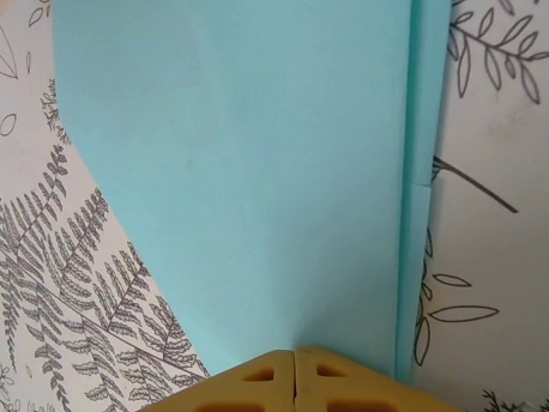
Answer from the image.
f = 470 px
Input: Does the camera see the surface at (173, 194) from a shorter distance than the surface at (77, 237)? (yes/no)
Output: yes
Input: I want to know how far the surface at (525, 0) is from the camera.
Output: Depth: 6.0 centimeters.
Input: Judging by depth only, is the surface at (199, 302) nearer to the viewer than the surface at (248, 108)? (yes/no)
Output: no
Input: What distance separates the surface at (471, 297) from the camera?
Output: Roughly 7.2 centimeters.
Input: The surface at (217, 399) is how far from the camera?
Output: Around 7.3 centimeters.
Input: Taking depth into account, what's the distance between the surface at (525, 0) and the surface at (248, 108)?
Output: I'd say 4.8 centimeters.
